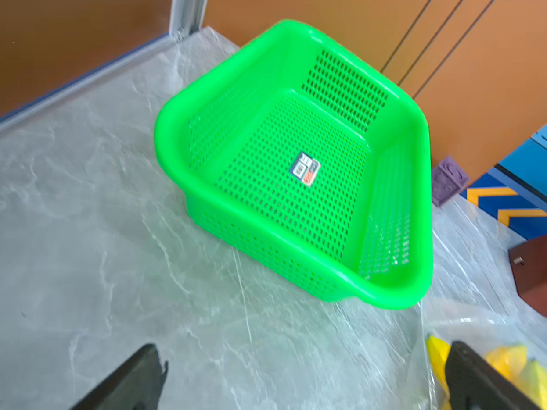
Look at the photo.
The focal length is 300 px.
Q: Where along the depth axis is the green basket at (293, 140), counting from the camera?
a: 26 cm
b: 43 cm
c: 71 cm
A: b
Q: Looking at this frame, should the TCP go left to align with the green basket?
a: Yes
b: No
A: a
